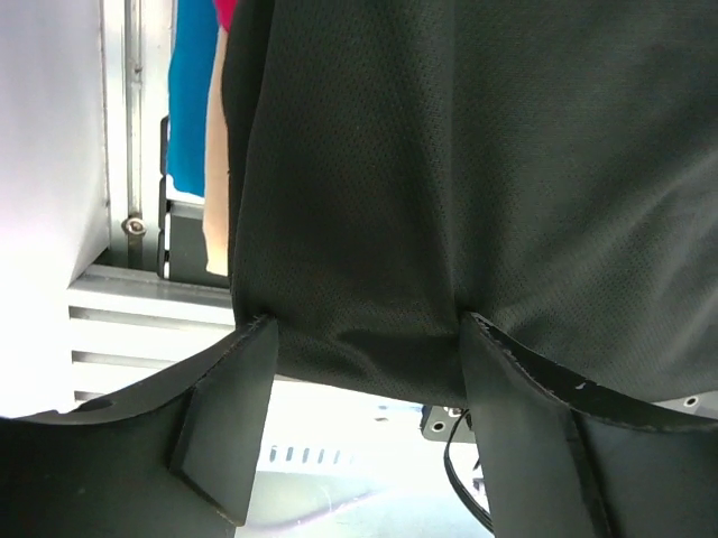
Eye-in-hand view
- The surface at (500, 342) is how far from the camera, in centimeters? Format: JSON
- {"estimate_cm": 11.4}
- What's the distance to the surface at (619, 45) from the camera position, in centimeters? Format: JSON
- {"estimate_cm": 11.6}
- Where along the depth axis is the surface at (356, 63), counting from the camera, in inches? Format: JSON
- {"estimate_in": 4.1}
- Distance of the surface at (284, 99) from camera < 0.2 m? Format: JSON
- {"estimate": true}
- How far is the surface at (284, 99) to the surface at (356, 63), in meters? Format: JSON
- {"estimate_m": 0.020}
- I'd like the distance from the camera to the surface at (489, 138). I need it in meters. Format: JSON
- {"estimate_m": 0.118}
